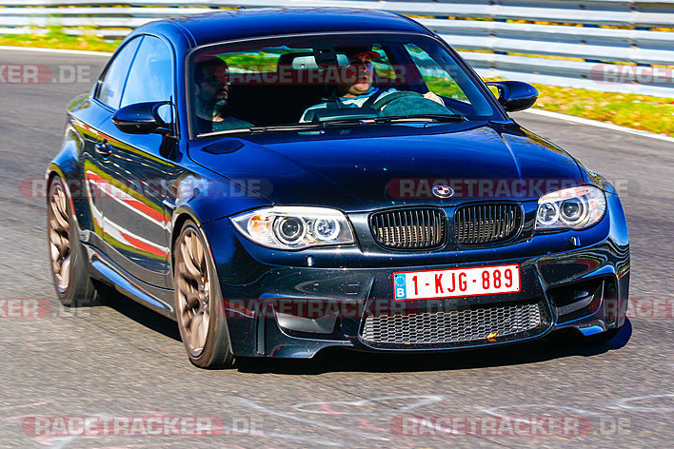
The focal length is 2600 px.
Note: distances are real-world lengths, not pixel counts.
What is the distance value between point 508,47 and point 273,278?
2366cm

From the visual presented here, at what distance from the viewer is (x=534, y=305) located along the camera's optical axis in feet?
35.9

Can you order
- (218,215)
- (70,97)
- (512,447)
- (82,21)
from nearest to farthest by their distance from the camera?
1. (512,447)
2. (218,215)
3. (70,97)
4. (82,21)

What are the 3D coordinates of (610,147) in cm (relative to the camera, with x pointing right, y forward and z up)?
(266, 2529, 75)

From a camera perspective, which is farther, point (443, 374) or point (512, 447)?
point (443, 374)

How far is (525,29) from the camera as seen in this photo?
3339 cm

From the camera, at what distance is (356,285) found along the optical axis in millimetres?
10485

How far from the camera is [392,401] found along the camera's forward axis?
10.2 metres

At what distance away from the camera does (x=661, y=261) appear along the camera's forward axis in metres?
16.0

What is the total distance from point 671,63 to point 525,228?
1885 cm

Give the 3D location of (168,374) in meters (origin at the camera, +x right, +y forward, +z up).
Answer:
(-0.74, 11.36, -0.66)

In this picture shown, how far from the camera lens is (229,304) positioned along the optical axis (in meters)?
10.8

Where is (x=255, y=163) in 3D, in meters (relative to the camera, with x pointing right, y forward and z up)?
(-0.36, 11.37, 0.27)

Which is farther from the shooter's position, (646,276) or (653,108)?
(653,108)

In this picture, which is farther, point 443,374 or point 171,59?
point 171,59

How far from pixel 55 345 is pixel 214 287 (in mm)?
2072

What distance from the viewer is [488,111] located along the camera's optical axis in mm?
13560

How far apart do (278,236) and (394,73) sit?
3636 mm

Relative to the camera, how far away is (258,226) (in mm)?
10633

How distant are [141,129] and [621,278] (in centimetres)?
260

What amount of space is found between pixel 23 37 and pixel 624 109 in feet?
96.3

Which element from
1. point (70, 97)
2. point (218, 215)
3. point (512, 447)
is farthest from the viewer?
point (70, 97)

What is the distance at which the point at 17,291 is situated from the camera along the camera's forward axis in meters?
15.2
